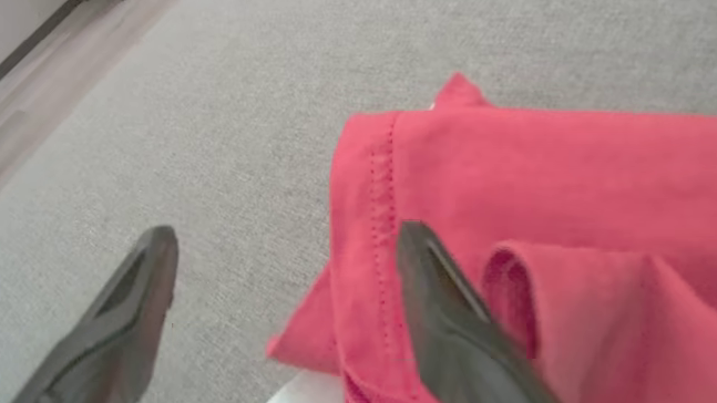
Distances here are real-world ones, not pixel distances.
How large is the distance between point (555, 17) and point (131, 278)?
7.66 inches

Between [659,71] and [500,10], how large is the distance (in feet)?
0.250

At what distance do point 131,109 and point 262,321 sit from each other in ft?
0.755

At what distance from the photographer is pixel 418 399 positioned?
116 millimetres

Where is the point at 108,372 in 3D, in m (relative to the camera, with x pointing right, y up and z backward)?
(-0.034, -0.023, -0.070)

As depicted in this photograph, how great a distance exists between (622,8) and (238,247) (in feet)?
0.554

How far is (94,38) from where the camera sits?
165.1 cm

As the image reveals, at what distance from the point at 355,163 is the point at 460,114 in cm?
2.9

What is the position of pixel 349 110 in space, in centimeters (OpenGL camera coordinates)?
(-0.4, 4.0, -24.1)

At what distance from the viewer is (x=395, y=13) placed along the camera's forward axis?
274 mm

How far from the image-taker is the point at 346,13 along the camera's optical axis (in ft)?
0.973

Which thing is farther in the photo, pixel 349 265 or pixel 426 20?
pixel 426 20

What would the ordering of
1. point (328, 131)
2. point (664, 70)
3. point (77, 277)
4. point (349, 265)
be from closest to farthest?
point (349, 265) < point (664, 70) < point (328, 131) < point (77, 277)

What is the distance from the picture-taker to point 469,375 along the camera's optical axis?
77 millimetres

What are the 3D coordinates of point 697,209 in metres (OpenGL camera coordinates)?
(0.062, -0.002, -0.110)

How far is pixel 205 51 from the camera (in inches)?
14.03

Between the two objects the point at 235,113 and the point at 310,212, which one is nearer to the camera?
the point at 310,212

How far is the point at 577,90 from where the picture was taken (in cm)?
19.3

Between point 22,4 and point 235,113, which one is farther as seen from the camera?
point 22,4

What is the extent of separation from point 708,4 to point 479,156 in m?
0.116

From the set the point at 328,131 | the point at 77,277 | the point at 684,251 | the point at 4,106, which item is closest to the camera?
the point at 684,251

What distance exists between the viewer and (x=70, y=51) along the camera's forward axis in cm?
168.0

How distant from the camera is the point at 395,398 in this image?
0.118m
